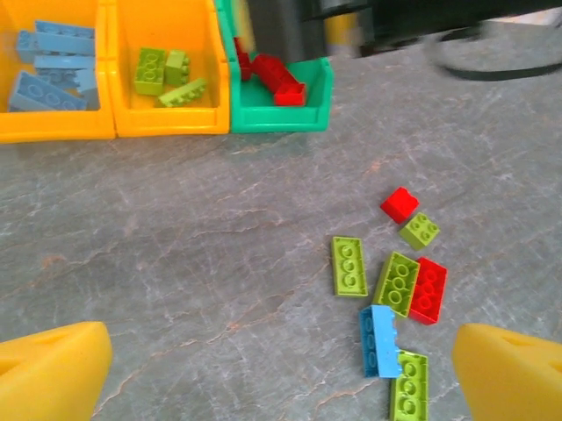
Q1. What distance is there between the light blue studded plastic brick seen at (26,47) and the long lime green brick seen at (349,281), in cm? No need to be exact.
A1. 45

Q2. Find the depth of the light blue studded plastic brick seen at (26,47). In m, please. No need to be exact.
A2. 0.40

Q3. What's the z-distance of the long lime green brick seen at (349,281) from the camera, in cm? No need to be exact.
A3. 36

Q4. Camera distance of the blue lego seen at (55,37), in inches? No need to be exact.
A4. 15

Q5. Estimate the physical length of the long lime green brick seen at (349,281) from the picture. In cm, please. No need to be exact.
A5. 6

